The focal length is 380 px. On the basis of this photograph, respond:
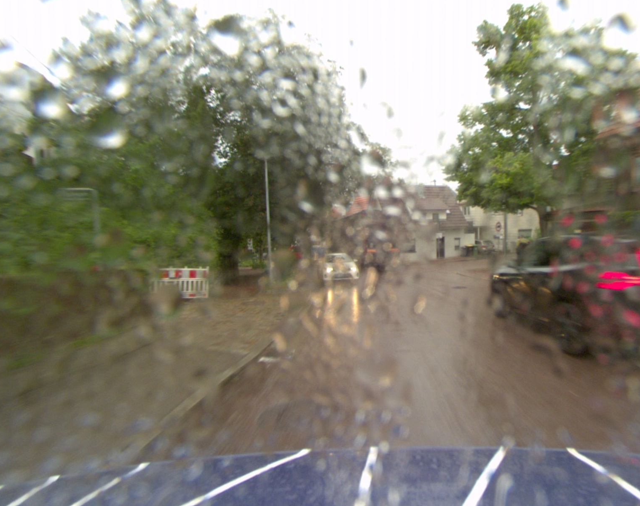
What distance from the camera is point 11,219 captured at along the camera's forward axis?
12190 mm

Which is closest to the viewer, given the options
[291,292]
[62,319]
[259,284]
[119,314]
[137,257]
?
[62,319]

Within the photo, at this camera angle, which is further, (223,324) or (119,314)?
(223,324)

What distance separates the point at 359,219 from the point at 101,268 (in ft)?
67.9

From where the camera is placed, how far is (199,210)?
14253 mm

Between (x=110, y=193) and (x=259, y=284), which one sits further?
(x=259, y=284)

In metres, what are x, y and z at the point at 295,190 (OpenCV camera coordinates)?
(-0.88, -2.67, 16.88)

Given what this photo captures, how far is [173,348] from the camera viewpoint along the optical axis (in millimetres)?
7066

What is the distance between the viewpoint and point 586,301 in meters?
4.21

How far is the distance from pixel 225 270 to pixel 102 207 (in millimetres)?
6839

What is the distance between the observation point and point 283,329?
8619mm

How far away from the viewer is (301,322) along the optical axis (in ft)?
30.7

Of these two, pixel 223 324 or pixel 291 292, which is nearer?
pixel 223 324

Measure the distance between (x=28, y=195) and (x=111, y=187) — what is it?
99.9 inches

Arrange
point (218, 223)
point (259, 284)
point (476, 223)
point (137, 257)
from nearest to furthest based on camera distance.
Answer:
point (137, 257) < point (218, 223) < point (259, 284) < point (476, 223)

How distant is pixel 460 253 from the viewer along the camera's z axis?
1363 inches

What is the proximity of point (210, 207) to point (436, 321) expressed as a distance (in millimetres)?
11943

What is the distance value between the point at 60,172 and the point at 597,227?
20.3 m

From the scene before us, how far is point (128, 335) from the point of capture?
639 cm

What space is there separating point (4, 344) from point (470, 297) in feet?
35.0

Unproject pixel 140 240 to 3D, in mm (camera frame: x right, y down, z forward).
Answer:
(-5197, -348, 12445)

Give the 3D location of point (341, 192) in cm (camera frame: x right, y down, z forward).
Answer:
(110, -264, 1681)

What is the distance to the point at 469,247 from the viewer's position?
34.1 m
